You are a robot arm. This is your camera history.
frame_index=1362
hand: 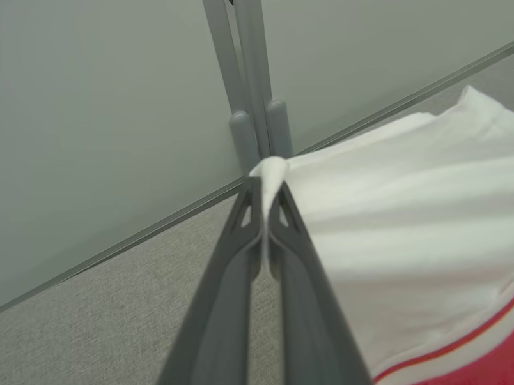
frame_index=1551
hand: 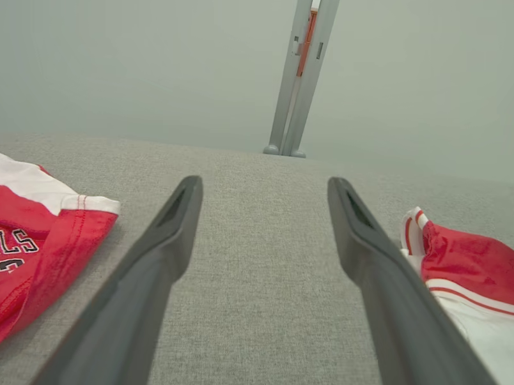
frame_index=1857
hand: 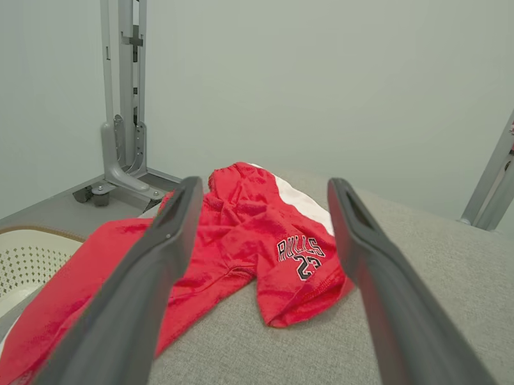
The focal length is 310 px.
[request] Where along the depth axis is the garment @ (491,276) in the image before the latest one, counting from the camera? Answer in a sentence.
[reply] The garment @ (491,276) in the image before the latest one sits about 26.8 centimeters away.
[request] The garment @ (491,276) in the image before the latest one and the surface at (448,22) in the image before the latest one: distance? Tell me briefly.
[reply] 64.0 centimeters or so.
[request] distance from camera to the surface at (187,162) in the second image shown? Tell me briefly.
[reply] Estimated at 39.4 centimeters.
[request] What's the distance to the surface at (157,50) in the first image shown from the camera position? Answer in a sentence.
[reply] Its depth is about 41.0 centimeters.
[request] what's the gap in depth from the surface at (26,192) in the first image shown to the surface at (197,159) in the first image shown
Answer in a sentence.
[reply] I'd say 11.8 centimeters.
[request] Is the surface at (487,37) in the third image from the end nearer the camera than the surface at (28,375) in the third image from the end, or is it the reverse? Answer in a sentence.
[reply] The surface at (28,375) in the third image from the end is nearer.
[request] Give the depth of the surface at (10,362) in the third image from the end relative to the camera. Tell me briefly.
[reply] 20.4 centimeters.
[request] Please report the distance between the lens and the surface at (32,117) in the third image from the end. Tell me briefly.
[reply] 38.9 centimeters from the camera.
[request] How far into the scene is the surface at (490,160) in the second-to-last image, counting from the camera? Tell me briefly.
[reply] 89.1 centimeters.
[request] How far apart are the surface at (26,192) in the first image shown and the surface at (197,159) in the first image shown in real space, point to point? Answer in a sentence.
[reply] I get 26.7 centimeters.
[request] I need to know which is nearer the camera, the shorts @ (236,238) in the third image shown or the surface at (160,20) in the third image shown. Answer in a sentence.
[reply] The shorts @ (236,238) in the third image shown sits closer.
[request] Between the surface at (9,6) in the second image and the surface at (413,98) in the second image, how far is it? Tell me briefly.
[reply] Estimated: 89.7 centimeters.
